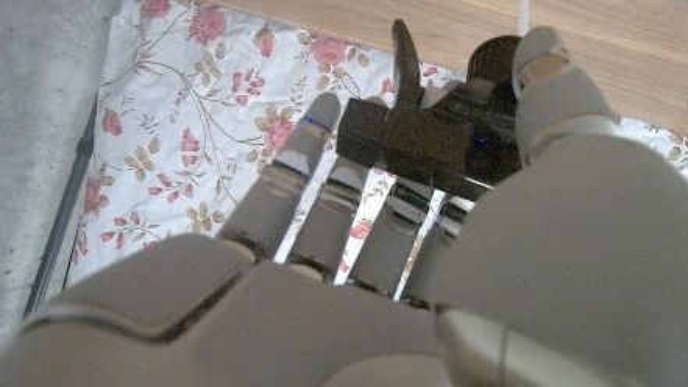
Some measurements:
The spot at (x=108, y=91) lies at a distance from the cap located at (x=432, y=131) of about 26.6 inches.
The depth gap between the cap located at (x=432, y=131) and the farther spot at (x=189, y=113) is 19.7 inches.
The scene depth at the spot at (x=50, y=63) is 25.0 inches.
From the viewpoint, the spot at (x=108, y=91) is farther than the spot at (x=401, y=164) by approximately 20.1 inches.
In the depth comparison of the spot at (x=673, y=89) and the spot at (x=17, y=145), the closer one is the spot at (x=673, y=89).
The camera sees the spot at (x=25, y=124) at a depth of 24.4 inches.
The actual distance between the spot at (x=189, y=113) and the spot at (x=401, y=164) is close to 22.6 inches.
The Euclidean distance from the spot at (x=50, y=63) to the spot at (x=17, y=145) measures 5.1 inches.
